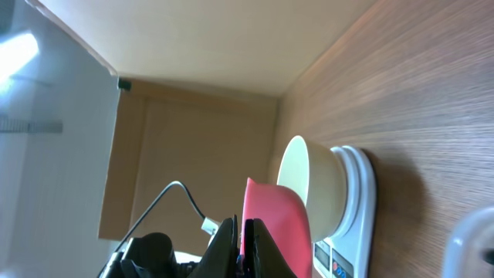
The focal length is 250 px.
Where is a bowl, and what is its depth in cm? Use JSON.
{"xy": [311, 174], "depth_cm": 31.7}
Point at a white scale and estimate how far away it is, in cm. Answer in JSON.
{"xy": [342, 252], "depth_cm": 35.5}
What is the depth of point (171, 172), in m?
1.129
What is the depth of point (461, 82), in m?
0.235
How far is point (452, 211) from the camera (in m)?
0.223
